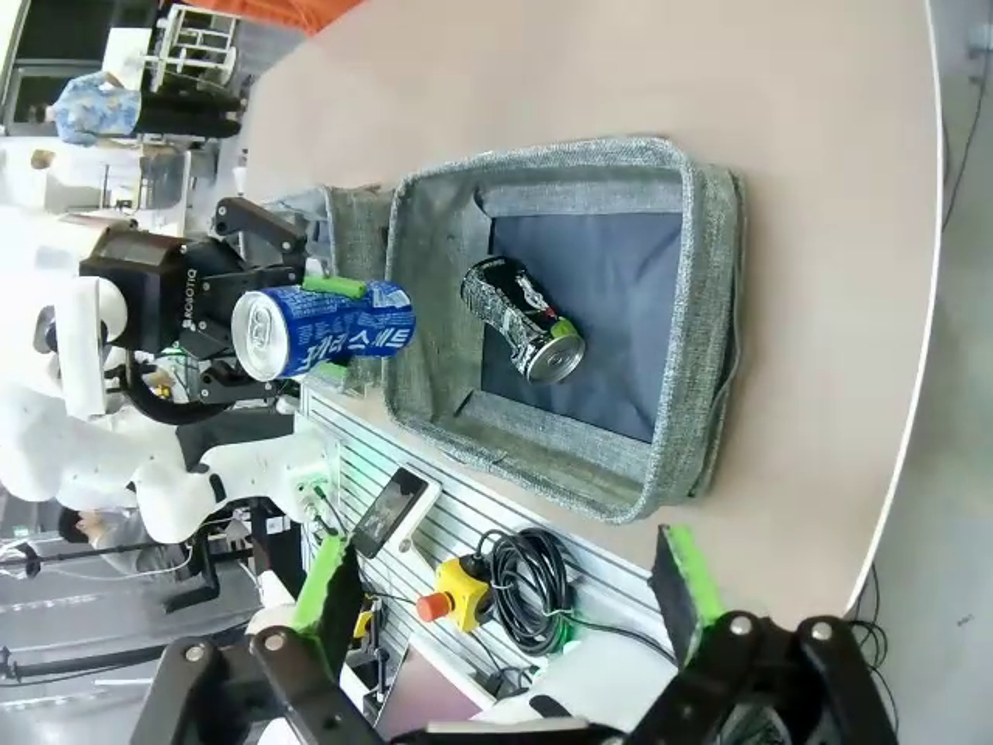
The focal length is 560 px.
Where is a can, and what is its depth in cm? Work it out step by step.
Pixel: (505, 298)
Edges: (477, 265), (567, 373)
Span in the image = sqrt((567 - 477)^2 + (373 - 265)^2) = 141 px
True span: about 11.5 cm
Distance = focal length * true span / span in the image = 560 * 11.5 / 141 = 45.7 cm
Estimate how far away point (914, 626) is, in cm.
87.7
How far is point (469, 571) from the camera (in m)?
0.74
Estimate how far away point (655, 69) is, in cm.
35.5
